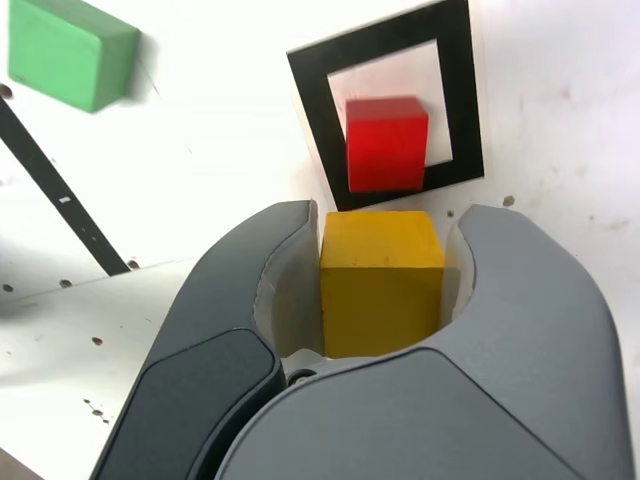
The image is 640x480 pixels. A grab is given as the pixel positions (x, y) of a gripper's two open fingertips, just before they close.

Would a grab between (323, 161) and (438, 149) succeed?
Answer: Yes

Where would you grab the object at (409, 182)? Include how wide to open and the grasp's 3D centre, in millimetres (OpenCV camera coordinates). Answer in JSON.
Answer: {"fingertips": [[327, 140], [434, 136]], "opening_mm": 62, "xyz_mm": [37, -60, 228]}

